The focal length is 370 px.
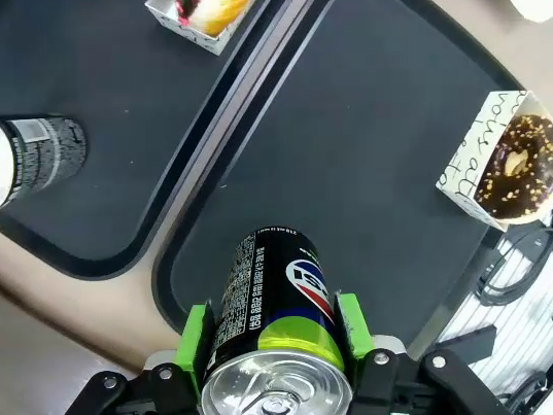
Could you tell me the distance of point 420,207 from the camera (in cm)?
30.4

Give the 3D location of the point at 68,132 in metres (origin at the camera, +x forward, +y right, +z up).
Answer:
(0.224, -0.142, 0.051)

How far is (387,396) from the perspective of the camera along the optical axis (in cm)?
8.3

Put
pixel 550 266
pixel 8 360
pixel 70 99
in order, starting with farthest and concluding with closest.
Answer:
pixel 550 266
pixel 8 360
pixel 70 99

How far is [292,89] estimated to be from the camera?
0.268m

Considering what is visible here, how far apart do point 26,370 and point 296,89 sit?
0.372 metres

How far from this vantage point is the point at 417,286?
322 mm

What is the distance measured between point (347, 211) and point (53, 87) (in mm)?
254

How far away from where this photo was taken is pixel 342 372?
0.336 ft

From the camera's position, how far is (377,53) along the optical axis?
0.882ft

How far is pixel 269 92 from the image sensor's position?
26.6 centimetres

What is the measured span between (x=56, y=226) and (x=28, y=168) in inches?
4.61

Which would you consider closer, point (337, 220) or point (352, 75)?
point (352, 75)

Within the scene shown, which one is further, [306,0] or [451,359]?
[306,0]

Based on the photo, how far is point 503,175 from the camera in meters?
0.249

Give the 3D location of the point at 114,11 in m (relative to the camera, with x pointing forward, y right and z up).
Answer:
(0.236, -0.120, 0.148)

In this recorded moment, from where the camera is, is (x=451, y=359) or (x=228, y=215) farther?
(x=228, y=215)

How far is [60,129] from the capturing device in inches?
8.39

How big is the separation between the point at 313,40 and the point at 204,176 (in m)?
0.132

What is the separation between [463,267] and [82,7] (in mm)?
401

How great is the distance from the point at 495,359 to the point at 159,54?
2.319 ft

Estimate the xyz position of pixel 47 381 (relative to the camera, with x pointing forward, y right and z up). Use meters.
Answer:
(0.300, -0.230, -0.178)

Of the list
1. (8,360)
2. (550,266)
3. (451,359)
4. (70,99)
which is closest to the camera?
(451,359)
